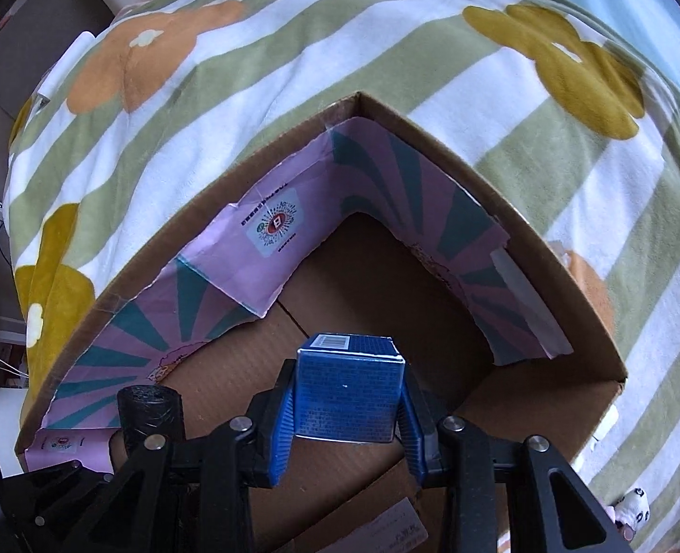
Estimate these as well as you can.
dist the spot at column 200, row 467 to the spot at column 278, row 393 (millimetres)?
36 mm
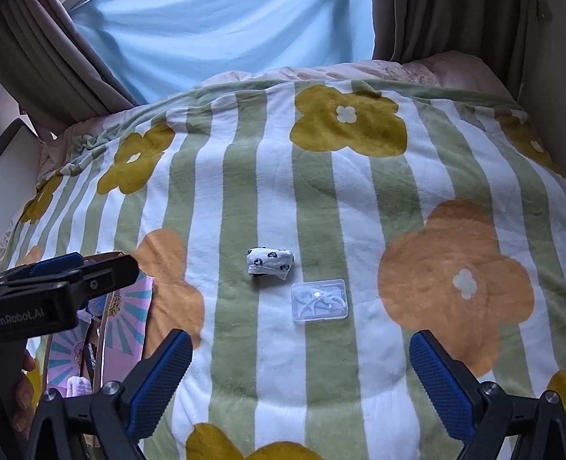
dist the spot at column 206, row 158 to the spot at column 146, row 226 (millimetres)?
182 mm
